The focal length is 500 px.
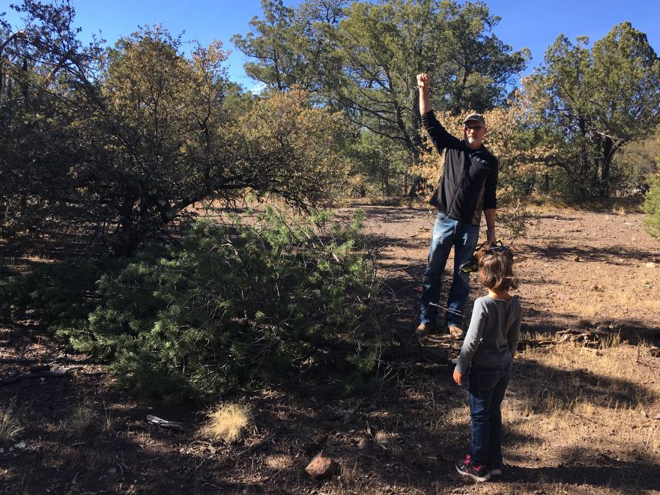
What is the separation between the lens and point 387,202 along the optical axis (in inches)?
869

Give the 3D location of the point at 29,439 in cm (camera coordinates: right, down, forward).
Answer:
(-203, 130, 338)

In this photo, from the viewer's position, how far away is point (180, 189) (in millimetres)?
6589

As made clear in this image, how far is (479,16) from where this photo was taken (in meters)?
19.7

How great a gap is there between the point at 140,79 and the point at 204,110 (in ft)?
3.10

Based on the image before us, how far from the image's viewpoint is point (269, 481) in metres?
2.95

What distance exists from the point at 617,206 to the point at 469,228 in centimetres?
1859

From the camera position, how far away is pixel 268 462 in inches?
124

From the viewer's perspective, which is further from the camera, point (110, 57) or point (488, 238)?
point (110, 57)

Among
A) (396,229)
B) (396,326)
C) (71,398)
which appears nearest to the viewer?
(71,398)

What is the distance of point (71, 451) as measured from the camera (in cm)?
324

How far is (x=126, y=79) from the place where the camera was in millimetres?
6738

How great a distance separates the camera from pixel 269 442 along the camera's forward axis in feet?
11.0

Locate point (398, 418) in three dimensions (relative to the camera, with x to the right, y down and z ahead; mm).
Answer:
(510, 1261, 3626)

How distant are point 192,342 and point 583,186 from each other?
21.7 metres

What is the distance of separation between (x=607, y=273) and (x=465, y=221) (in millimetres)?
5417

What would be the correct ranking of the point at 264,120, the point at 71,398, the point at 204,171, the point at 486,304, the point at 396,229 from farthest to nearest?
1. the point at 396,229
2. the point at 264,120
3. the point at 204,171
4. the point at 71,398
5. the point at 486,304

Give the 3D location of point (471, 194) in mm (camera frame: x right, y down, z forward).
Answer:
(1245, -466, 4322)

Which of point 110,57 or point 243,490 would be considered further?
point 110,57

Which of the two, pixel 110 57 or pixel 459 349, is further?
pixel 110 57

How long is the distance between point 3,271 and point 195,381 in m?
4.79

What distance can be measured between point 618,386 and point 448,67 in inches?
740

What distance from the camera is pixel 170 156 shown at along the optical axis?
6.33 metres
